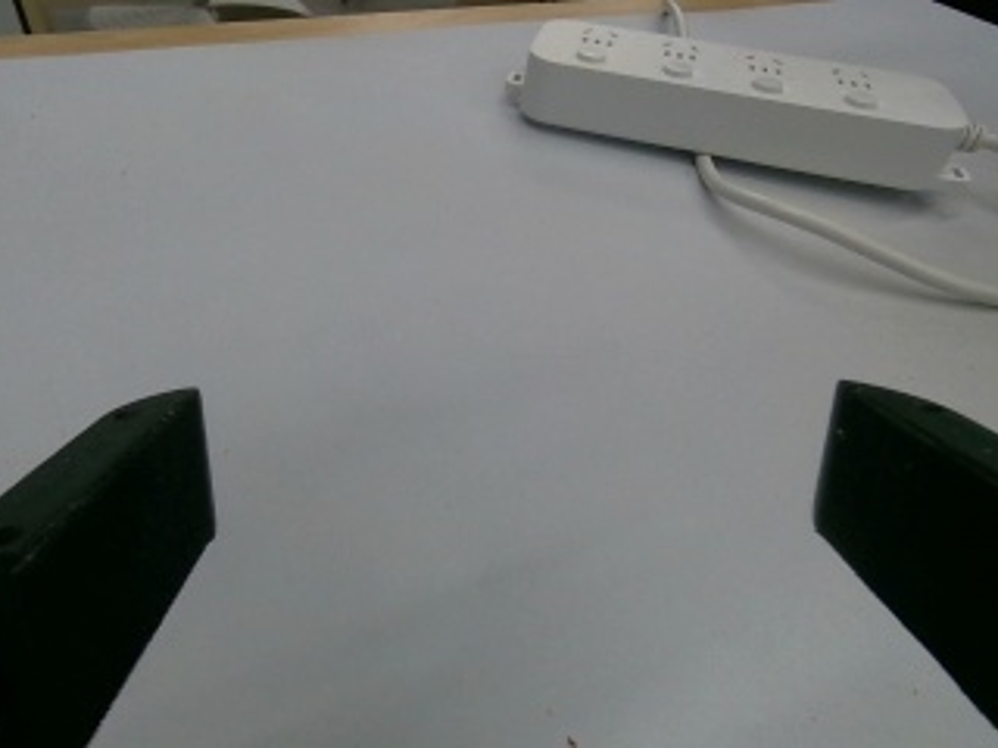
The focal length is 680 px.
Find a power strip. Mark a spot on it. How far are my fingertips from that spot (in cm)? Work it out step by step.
Where the fingertips would meet: at (500, 419), depth: about 11.4 cm
Power strip: at (809, 116), depth: about 30.7 cm
Forward = object depth - fingertip depth = 30.7 - 11.4 = 19.3 cm
Right of the fingertips: about 15.7 cm
Down from the fingertips: about -12.5 cm
Total distance = sqrt(forward^2 + right^2 + down^2) = sqrt(19.3^2 + 15.7^2 + (-12.5)^2) = 27.8 cm
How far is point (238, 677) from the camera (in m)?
0.152
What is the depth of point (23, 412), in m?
0.199
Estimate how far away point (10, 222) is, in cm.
26.3
